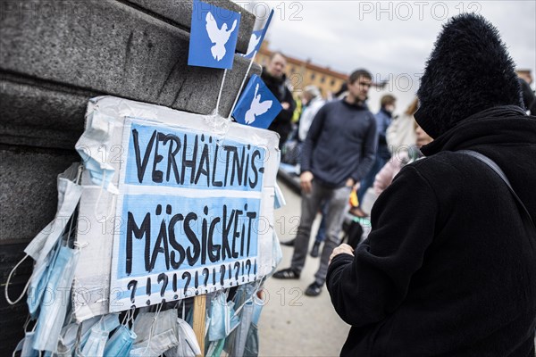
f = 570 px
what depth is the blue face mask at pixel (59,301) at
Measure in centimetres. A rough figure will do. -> About 100 cm
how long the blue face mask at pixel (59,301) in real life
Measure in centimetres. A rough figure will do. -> About 18 cm
